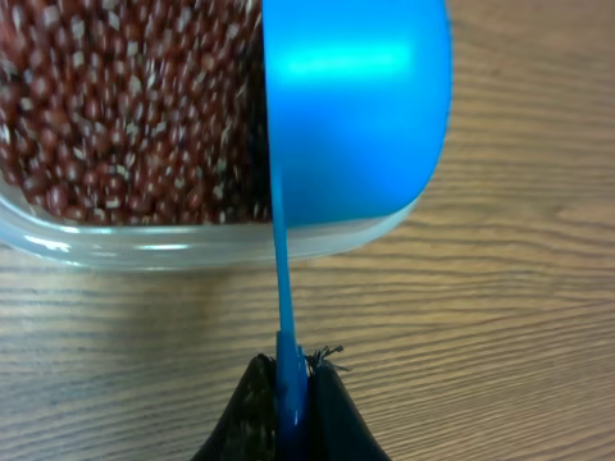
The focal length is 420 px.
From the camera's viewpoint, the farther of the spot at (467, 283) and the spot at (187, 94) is the spot at (467, 283).
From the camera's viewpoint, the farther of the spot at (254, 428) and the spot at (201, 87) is the spot at (201, 87).
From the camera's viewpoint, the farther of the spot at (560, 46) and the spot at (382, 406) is the spot at (560, 46).
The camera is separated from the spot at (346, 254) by 22.6 centimeters.
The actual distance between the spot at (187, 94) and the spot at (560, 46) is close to 27.3 centimeters.
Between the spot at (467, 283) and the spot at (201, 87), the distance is 19.0 centimeters.
